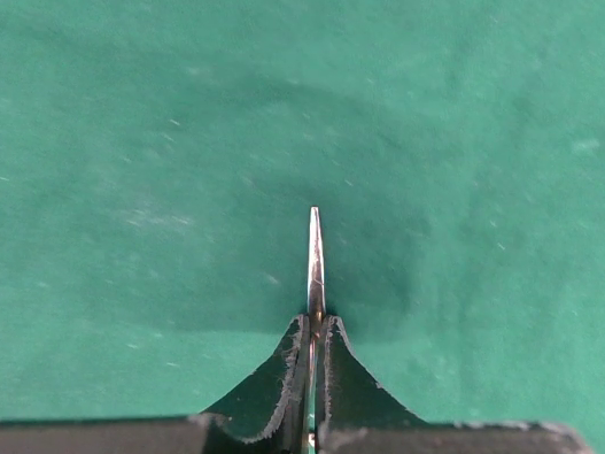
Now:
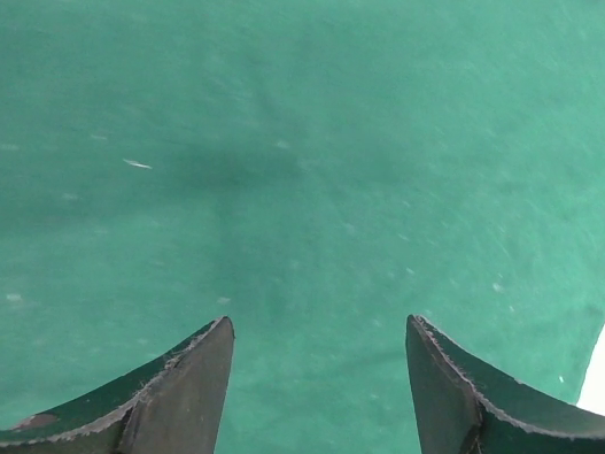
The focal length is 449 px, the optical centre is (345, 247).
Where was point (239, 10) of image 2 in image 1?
[468, 302]
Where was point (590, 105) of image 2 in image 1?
out of view
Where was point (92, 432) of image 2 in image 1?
on the gripper
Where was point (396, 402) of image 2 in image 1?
out of view
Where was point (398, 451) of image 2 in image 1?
out of view
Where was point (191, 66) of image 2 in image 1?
[396, 346]
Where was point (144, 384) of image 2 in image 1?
on the gripper
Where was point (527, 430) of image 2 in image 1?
on the gripper
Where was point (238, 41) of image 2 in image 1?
[456, 328]
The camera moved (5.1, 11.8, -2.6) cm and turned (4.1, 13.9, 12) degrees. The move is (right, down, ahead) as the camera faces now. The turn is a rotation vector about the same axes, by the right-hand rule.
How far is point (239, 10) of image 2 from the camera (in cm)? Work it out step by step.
In image 1: (468, 302)
Lens distortion: small
With the camera's turn undone = (468, 302) rotated by (-4.1, -13.9, -12) degrees = (369, 317)
Disparity in y = 317 − 10 = 307 px
Pixels from centre = 317 − 247 = 70 px
Depth = (focal length × move down − pixels from centre × move ahead) / disparity = (449 × 11.8 − 70 × (-2.6)) / 307 = (5298.2 − (-182)) / 307 = 5480.2 / 307 = 17.9 cm
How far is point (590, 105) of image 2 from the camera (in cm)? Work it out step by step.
In image 1: out of view, so can't triangulate
Depth by eye ≈ 25.4 cm
